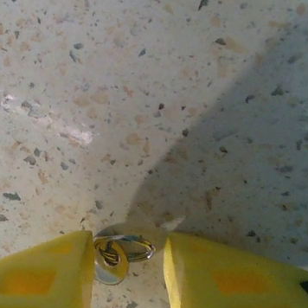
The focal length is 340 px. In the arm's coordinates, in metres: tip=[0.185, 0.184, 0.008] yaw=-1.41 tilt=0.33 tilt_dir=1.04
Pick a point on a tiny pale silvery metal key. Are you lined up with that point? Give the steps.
Tiny pale silvery metal key: pixel (108, 263)
Where the gripper would land: (131, 244)
Error right in the image: about -0.006 m
Error up in the image: about -0.005 m
Image right, in the arm's axes = (cos(yaw), sin(yaw)) = (cos(-1.41), sin(-1.41)) = (0.160, -0.987)
Image up, in the arm's axes = (-sin(yaw), cos(yaw)) = (0.987, 0.160)
Move = error right * image right + error up * image up = -0.006 * (0.160, -0.987) + (-0.005) * (0.987, 0.160) = (-0.006, 0.005) m
New position = tip + move = (0.185, 0.184) + (-0.006, 0.005) = (0.179, 0.189) m
Distance to move = sqrt((-0.006)^2 + 0.005^2) = 0.008 m
Lined up (within 0.02 m)? 0.008 < 0.02, so yes
